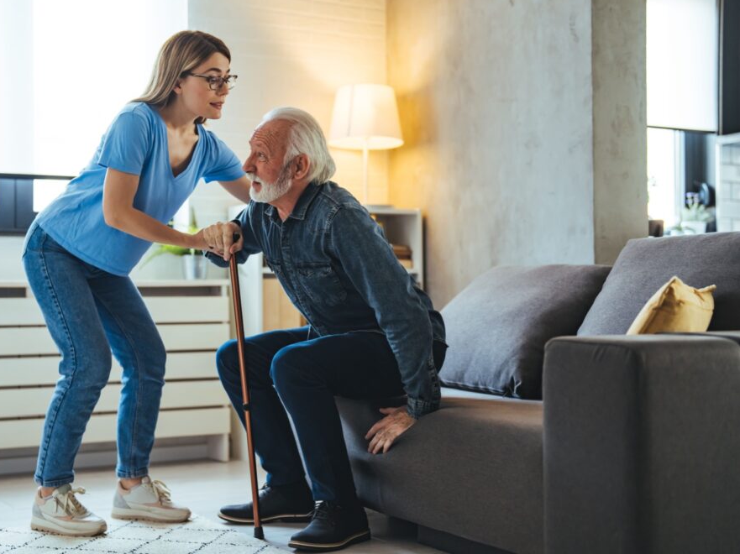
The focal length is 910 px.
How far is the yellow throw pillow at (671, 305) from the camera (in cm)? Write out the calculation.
Opposite edges: (626, 334), (714, 285)
True span ~ 23.1 cm
Span in pixels = sqrt((714 - 626)**2 + (334 - 285)**2) = 101 px
Distance = focal length * true span / span in pixels = 910 * 23.1 / 101 = 208.1 cm
